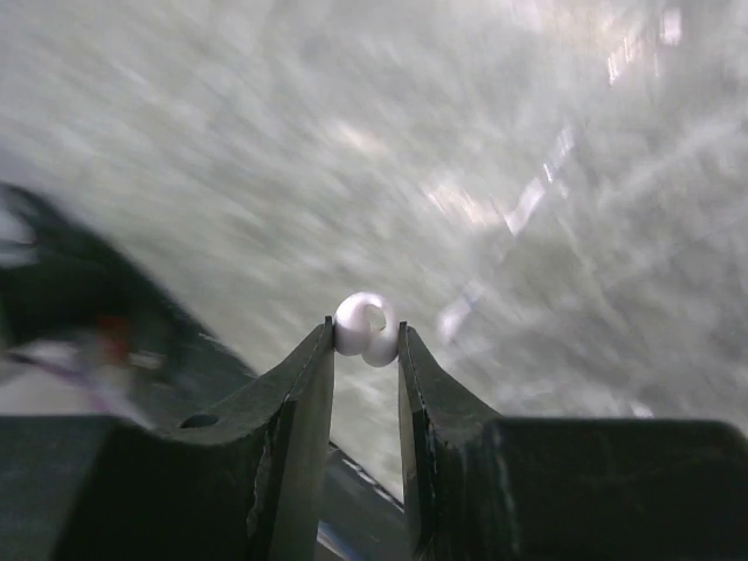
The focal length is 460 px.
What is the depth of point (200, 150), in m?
0.280
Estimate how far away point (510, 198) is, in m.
0.193
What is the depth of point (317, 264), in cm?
25.5
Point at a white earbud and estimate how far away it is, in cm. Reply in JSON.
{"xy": [354, 336], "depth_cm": 14.8}
